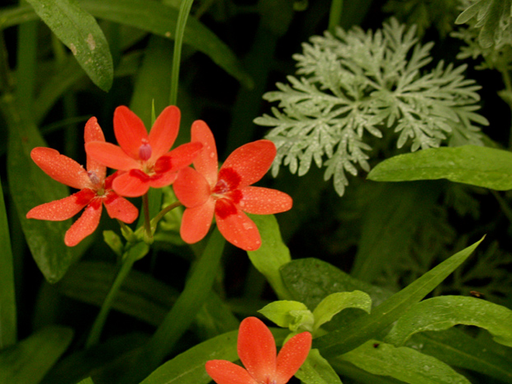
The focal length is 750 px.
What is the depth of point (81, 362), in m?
0.251
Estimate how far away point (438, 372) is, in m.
0.204
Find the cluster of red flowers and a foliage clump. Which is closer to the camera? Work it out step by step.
Cluster of red flowers: at (163, 170), depth ~ 18.0 cm
Foliage clump: at (367, 101), depth ~ 25.7 cm
Depths: 18.0 < 25.7
Answer: cluster of red flowers
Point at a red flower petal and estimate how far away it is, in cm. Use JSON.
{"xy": [62, 206], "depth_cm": 18.9}
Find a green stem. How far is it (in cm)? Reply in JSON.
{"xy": [114, 291], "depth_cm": 22.3}
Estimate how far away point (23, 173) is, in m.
0.256
